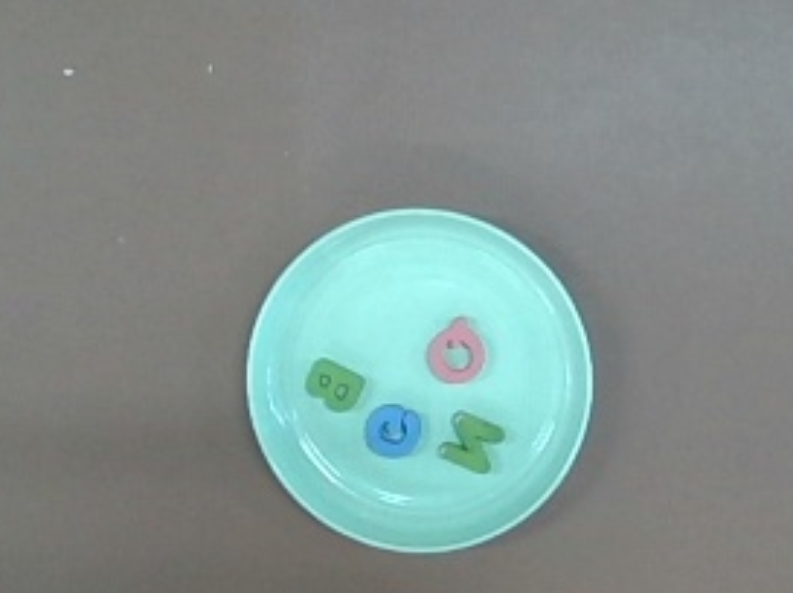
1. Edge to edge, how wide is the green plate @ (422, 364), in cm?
around 19.7 cm
